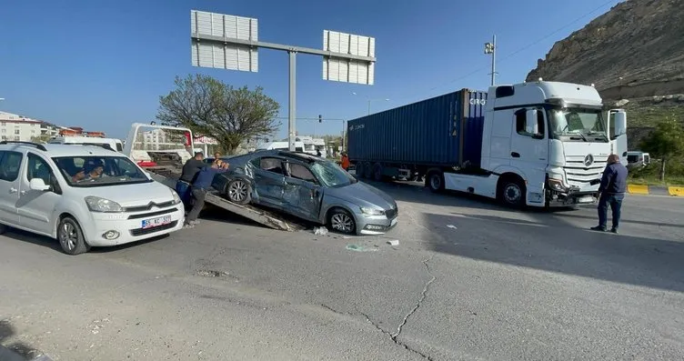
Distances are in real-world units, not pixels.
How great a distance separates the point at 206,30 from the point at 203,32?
0.11 metres

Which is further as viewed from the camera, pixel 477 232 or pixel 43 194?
pixel 477 232

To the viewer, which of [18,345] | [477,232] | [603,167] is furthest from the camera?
[603,167]

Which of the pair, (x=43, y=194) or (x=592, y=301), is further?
(x=43, y=194)

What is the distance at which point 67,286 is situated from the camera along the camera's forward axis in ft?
13.1

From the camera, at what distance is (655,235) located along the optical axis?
6.91m

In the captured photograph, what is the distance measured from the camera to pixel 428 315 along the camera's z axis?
11.4 feet

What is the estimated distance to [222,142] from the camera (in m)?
32.2

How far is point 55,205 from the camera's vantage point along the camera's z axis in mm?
5137

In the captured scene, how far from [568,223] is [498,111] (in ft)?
12.0

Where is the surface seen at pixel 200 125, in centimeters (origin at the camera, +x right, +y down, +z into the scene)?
(-1238, -478, 3094)

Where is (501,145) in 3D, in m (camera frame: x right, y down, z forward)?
(4.51, -1.00, 9.98)

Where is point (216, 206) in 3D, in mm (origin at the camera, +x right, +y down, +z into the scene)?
(-2703, 570, 7637)

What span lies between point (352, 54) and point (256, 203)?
28.8ft

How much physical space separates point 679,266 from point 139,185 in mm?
8245

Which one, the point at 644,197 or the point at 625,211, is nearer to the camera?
the point at 625,211

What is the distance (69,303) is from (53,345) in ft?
2.80

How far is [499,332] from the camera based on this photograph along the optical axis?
3.16 metres

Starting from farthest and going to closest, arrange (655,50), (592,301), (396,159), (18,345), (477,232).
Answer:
(655,50) > (396,159) > (477,232) > (592,301) > (18,345)

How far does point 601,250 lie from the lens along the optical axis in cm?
587

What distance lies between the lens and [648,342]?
3.03 metres

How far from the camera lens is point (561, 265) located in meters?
5.11

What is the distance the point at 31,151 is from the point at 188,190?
2.54 m
